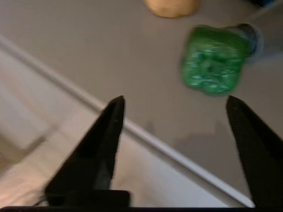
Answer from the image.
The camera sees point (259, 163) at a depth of 0.074 metres.
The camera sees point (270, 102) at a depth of 0.217 metres.
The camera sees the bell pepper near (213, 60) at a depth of 0.209 metres.
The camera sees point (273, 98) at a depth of 0.219 metres.
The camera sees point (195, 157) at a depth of 0.183 metres.
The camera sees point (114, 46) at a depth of 0.290 metres.
